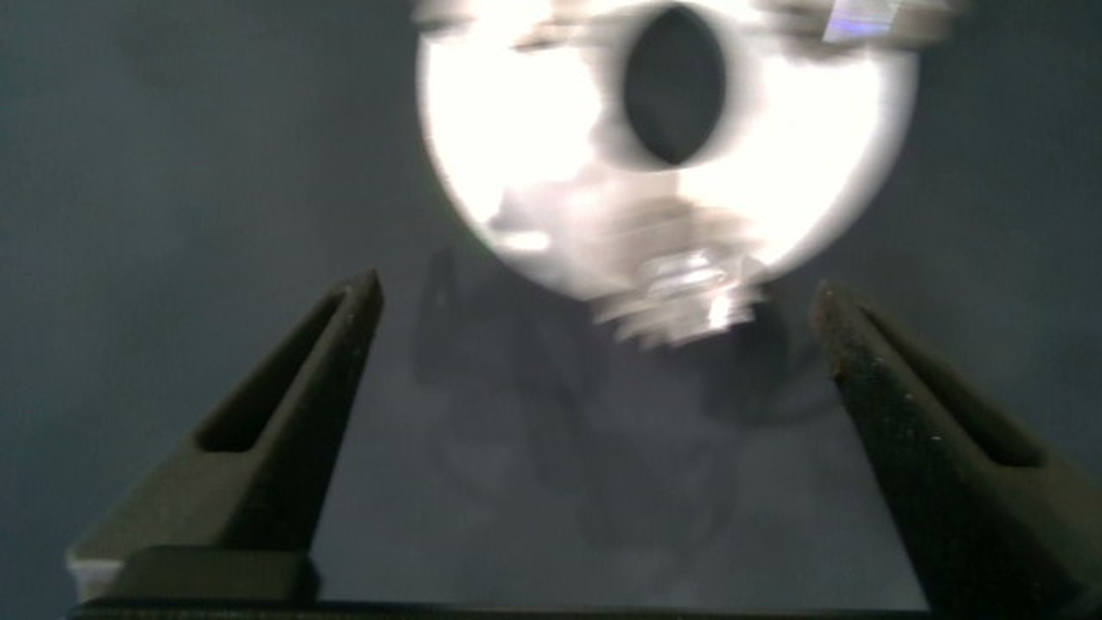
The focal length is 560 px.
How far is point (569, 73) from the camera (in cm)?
17.2
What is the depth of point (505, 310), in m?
0.195
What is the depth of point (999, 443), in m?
0.082
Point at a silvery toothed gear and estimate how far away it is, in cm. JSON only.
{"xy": [644, 235], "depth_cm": 18.3}
